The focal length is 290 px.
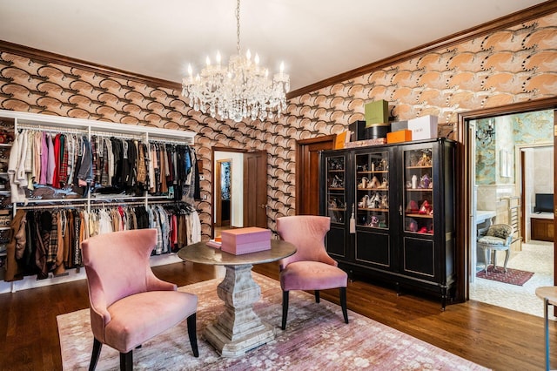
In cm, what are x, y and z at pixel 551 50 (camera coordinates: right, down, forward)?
(254, -126, 273)

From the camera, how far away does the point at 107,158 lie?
3973mm

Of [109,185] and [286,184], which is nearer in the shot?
[109,185]

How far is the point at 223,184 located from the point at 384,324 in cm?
671

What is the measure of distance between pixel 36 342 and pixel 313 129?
4273mm

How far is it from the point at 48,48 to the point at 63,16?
1062 mm

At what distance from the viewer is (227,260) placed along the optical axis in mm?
2031

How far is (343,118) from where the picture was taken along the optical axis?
451cm

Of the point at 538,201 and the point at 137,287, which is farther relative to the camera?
the point at 538,201

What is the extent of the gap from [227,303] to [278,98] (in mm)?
1948

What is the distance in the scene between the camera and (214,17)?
9.82 ft

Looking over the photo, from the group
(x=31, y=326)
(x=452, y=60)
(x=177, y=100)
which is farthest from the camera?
(x=177, y=100)

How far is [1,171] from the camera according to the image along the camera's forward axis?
3475mm

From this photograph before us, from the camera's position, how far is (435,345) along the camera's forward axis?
2320 millimetres

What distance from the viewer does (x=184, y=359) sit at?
214cm

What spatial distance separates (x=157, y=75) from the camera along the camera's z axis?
4641 millimetres

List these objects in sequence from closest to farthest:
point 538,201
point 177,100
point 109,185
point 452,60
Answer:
point 452,60 < point 109,185 < point 177,100 < point 538,201

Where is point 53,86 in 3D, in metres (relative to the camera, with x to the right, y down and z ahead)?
(-3.06, -1.34, 3.98)

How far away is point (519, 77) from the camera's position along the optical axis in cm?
290

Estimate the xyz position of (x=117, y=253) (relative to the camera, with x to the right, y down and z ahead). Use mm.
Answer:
(-1177, 501, 2146)

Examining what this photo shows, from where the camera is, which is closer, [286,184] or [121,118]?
[121,118]

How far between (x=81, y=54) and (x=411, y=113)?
14.3 feet

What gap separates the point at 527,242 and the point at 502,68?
472 centimetres
